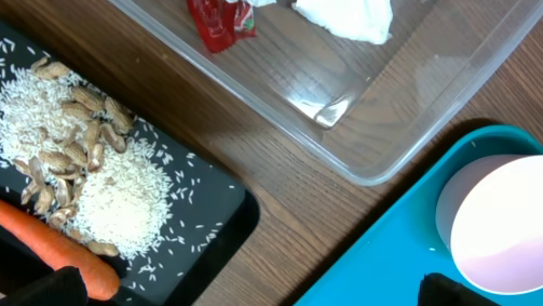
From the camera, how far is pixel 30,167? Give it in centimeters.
27.2 cm

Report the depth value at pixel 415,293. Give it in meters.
0.348 m

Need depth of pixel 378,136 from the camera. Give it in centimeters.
30.5 cm

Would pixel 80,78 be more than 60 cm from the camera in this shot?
No

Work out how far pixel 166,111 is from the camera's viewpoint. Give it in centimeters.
28.2 cm

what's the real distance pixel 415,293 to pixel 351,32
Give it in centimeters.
25.5 cm

